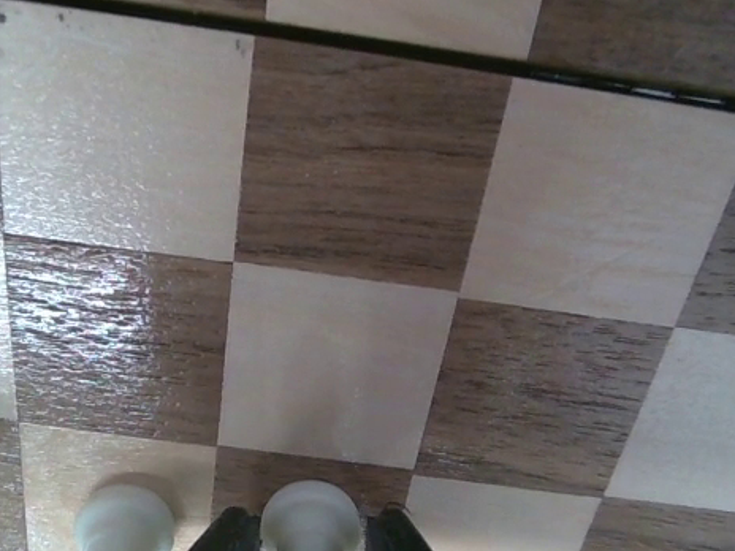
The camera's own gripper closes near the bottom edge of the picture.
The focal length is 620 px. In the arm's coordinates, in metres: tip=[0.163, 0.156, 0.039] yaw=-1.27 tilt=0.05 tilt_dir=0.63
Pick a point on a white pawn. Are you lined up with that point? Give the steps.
White pawn: pixel (308, 520)
Where the gripper would land: (318, 545)
Gap right in the picture ≈ -0.002 m
Gap up in the picture ≈ 0.005 m
Picture right, in the arm's axes = (cos(yaw), sin(yaw)) = (cos(-1.27), sin(-1.27)) = (0.296, -0.955)
Picture up, in the arm's axes = (-sin(yaw), cos(yaw)) = (0.955, 0.296)
Move = gap right * picture right + gap up * picture up = -0.002 * (0.296, -0.955) + 0.005 * (0.955, 0.296) = (0.004, 0.003) m
New position = tip + move = (0.163, 0.156) + (0.004, 0.003) = (0.167, 0.159) m
Distance to move = sqrt(0.004^2 + 0.003^2) = 0.005 m
Lined up (within 0.02 m)? 0.005 < 0.02, so yes
